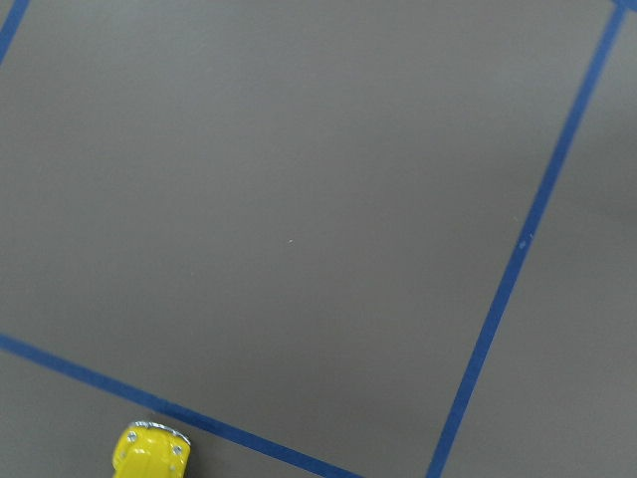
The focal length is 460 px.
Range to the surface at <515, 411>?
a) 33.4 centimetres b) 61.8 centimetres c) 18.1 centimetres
a) 33.4 centimetres
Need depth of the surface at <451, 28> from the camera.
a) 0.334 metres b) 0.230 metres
a) 0.334 metres
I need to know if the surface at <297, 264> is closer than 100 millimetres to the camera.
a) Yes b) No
b) No
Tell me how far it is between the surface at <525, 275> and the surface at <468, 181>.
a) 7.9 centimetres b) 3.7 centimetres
a) 7.9 centimetres
